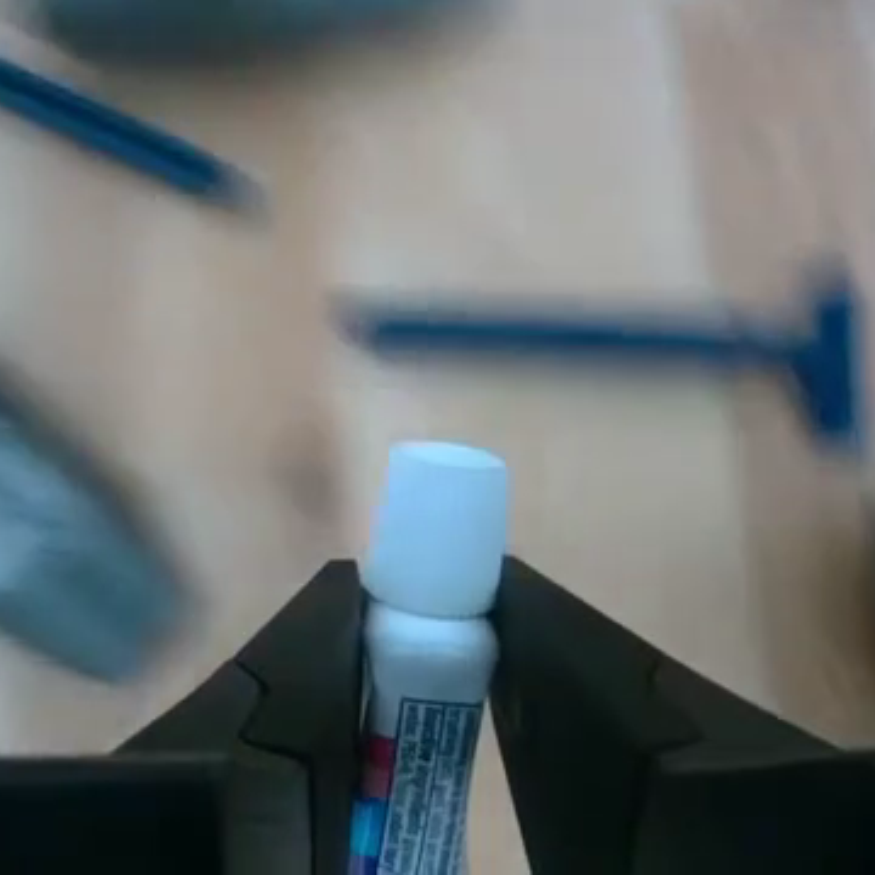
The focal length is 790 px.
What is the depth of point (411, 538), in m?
0.091
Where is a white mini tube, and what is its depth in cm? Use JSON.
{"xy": [433, 567], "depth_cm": 9.0}
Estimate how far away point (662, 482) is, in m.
0.176
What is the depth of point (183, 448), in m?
0.185
